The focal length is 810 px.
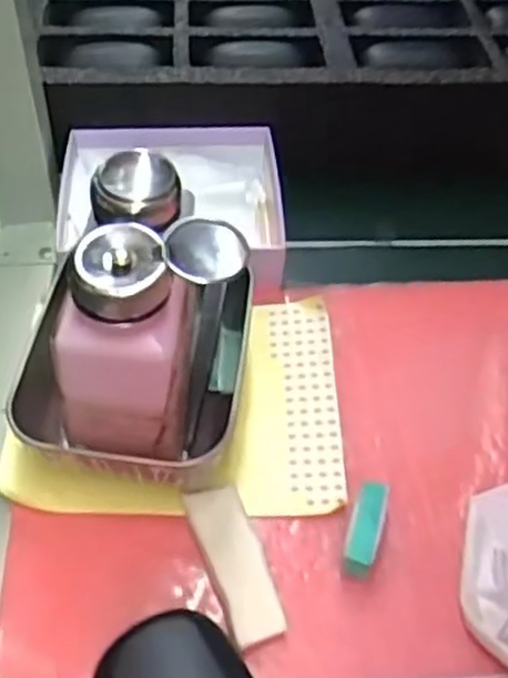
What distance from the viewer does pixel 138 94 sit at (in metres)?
0.49

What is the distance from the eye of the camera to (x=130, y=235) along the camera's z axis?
1.050 ft

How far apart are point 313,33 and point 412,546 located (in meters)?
0.34

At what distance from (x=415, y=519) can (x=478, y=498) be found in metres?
0.03

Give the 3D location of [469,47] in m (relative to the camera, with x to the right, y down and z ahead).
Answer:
(0.146, -0.197, 0.535)

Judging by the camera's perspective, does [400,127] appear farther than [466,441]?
Yes

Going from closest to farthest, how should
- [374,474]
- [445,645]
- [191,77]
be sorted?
[445,645]
[374,474]
[191,77]

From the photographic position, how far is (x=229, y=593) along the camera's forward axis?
0.37 m

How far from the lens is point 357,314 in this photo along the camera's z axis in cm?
46.9

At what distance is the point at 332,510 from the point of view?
0.40m

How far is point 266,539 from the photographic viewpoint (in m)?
0.39

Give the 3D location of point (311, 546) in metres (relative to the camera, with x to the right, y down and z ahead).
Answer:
(0.025, 0.092, 0.388)

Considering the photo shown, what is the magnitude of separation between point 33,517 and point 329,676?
5.79 inches

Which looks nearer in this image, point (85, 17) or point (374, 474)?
point (374, 474)

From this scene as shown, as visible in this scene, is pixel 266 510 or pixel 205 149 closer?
pixel 266 510

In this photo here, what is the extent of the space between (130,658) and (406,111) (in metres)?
0.36

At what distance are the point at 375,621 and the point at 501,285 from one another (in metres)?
0.22

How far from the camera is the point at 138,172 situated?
1.170 feet

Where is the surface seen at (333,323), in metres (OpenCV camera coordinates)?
(0.044, -0.010, 0.463)

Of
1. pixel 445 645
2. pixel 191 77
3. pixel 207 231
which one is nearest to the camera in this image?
pixel 207 231

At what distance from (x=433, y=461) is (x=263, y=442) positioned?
0.09 metres

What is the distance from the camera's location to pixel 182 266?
313 millimetres

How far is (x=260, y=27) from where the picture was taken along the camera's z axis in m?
0.54
